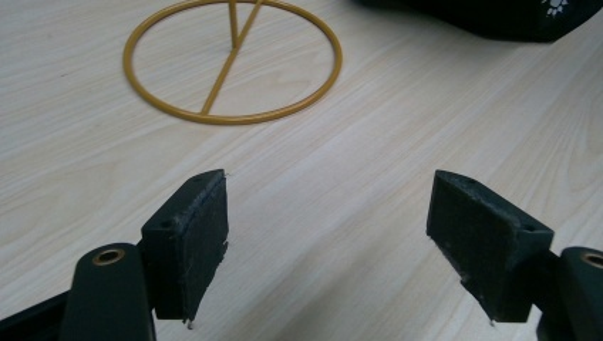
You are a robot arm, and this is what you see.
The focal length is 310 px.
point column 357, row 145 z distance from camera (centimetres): 19.3
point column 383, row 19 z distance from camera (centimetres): 28.4
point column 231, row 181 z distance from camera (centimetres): 17.1
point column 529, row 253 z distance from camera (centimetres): 6.7
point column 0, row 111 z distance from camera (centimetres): 18.6
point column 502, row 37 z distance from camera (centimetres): 28.1
